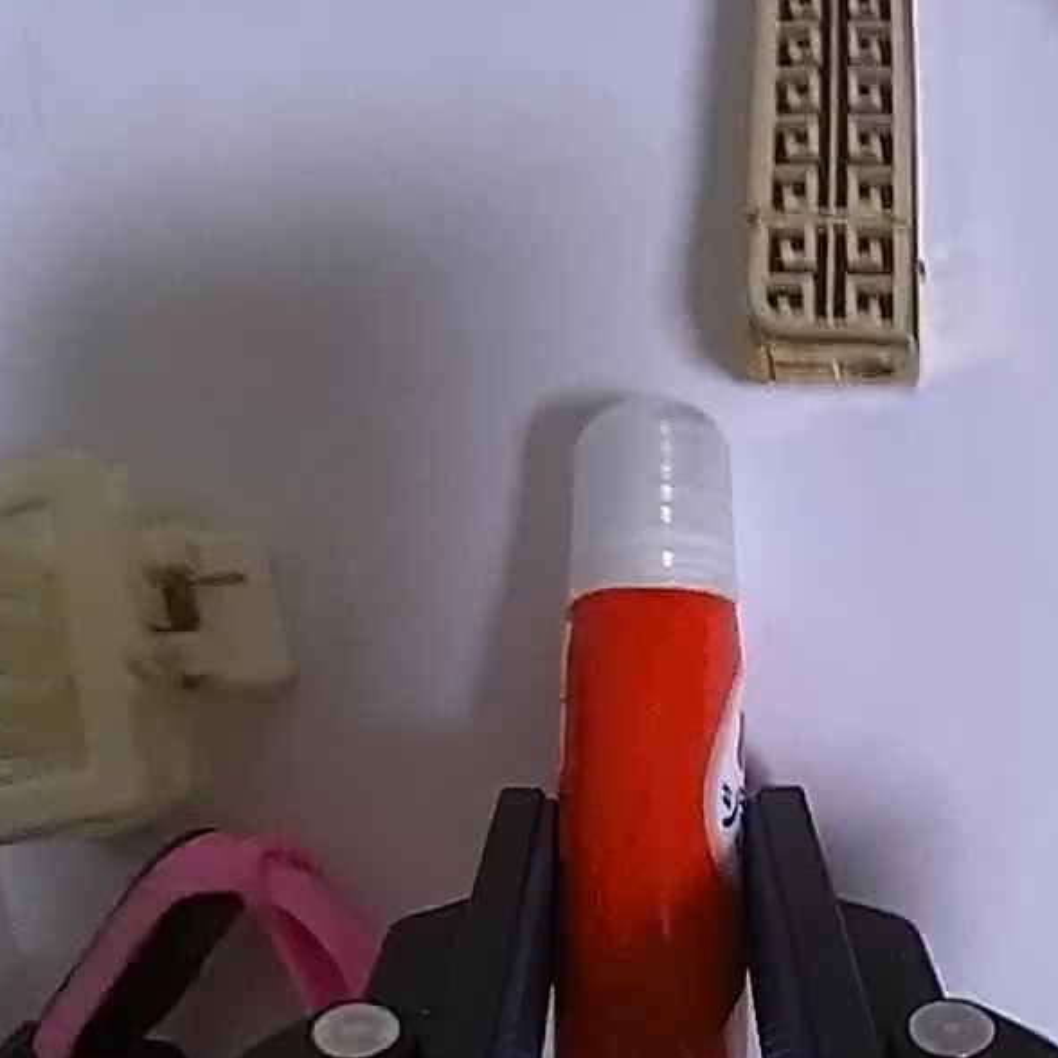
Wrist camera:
**Should I tell a person facing the camera to turn to their left from the white cap located at x=654, y=504 to find the gold patterned bar clip?**
yes

**Calling sorted(objects, key=lambda o: o.y) on pixel coordinates with y pointing down, which is first, the pink watch or the white cap located at x=654, y=504?**
the white cap

**If you extend the line from the white cap located at x=654, y=504 through the gold patterned bar clip beyond the gold patterned bar clip, does it keep heading right or left horizontally?**
right

